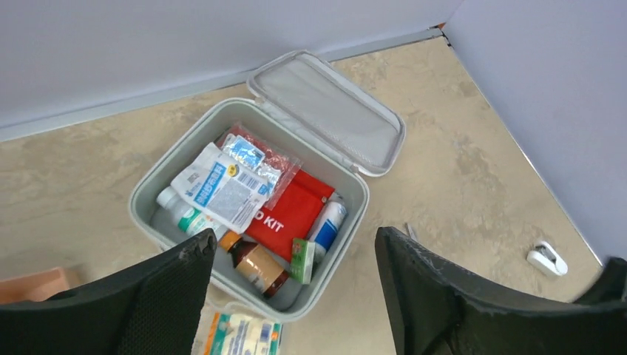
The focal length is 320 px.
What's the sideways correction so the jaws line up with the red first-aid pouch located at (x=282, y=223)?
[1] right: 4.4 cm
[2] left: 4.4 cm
2
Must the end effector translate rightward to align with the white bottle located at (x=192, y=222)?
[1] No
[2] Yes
1
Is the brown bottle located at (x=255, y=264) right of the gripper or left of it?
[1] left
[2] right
1
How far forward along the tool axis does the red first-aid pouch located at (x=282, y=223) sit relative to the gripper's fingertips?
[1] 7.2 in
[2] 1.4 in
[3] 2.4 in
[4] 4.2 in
1
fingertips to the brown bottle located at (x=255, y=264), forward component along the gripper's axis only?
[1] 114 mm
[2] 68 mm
1
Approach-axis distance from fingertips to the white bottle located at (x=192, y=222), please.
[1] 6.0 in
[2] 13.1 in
1
